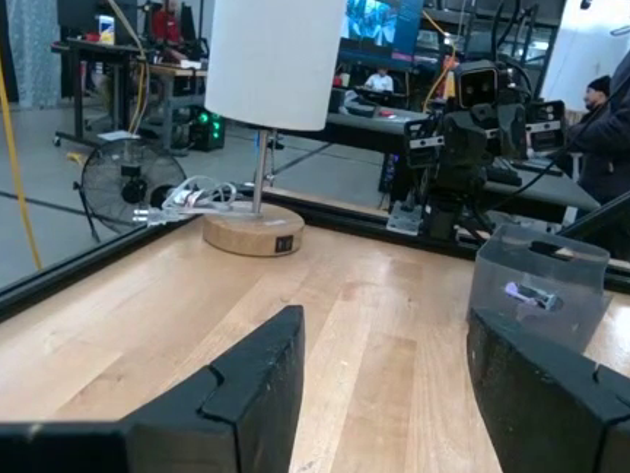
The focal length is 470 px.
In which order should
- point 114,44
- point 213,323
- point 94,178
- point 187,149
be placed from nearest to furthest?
point 213,323 → point 94,178 → point 114,44 → point 187,149

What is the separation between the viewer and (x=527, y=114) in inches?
21.23

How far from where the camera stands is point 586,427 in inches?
2.38

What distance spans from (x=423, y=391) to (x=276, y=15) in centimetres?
41.9

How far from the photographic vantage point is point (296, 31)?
20.99 inches

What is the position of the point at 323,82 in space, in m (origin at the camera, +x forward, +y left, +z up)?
(0.581, -0.010, 0.189)

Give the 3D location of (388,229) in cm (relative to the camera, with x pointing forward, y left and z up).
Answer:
(75.0, -11.8, 1.0)

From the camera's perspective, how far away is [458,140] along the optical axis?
54.1 cm

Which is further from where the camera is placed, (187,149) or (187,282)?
(187,149)

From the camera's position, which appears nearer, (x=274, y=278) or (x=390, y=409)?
(x=390, y=409)

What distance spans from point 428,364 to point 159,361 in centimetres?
23.8

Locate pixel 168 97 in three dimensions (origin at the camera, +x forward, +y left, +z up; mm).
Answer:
(3980, 1212, 1156)

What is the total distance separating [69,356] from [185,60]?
405.0 cm

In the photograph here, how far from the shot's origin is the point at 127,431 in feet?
0.120

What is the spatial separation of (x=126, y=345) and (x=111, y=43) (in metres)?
4.170

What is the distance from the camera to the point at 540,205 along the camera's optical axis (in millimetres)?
996

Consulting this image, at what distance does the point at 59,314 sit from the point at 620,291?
0.732 metres

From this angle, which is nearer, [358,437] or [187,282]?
[358,437]

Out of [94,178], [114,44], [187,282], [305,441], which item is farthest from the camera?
[114,44]

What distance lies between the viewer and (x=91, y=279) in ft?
1.644

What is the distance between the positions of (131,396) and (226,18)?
413 mm

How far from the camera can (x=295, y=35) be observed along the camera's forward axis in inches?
21.05

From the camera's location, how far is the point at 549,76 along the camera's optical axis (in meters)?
3.983
